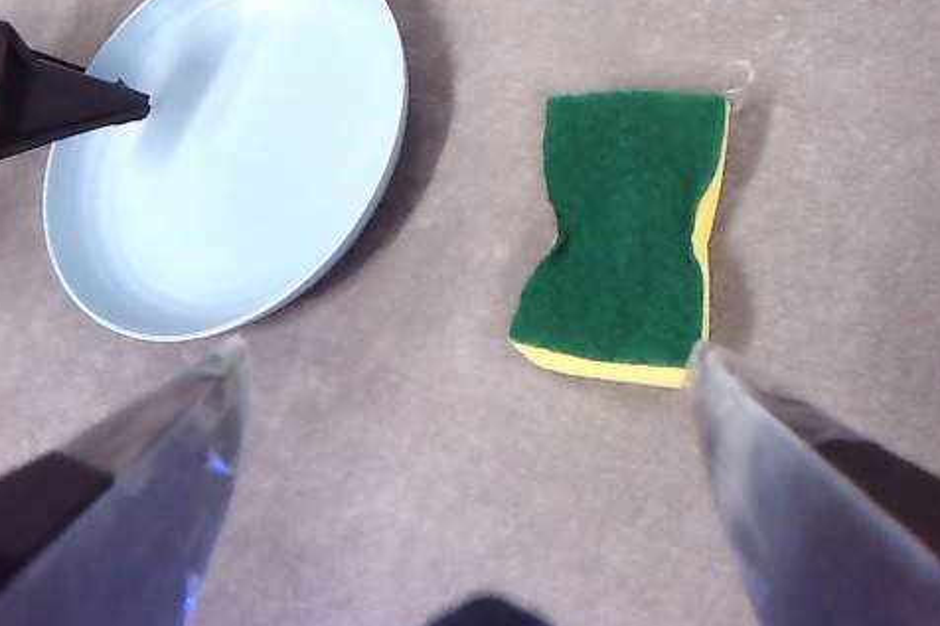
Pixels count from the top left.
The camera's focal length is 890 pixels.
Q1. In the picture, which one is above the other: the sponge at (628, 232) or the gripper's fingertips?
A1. the sponge at (628, 232)

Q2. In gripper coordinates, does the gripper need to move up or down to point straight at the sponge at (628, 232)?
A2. down

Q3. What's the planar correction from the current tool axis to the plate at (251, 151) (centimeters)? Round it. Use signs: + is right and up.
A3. [-11, -6]

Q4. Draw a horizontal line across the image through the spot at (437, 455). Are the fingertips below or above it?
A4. above

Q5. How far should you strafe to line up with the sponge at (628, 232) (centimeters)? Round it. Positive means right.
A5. 5

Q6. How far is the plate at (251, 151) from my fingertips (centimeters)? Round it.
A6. 31

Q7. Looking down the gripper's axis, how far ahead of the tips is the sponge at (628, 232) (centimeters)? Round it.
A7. 17

